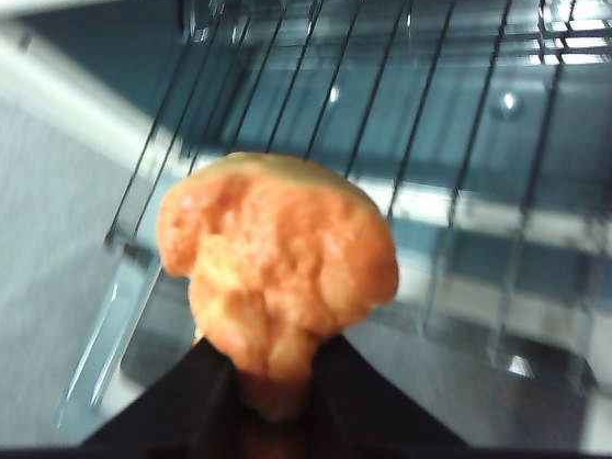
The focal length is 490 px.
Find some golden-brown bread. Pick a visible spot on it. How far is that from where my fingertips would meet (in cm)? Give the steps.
Where the fingertips would meet: pixel (273, 312), depth ≈ 12.3 cm
Golden-brown bread: pixel (284, 249), depth ≈ 8.5 cm
Ahead = object depth - fingertip depth = 8.5 - 12.3 = -3.8 cm
Right of the fingertips ≈ 0.2 cm
Down from the fingertips ≈ -2.0 cm
Total distance = √(ahead² + right² + down²) = √((-3.8)² + 0.2² + (-2.0)²) = 4.3 cm
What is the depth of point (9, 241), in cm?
47.6
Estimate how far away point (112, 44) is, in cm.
26.2
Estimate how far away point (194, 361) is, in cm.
8.9
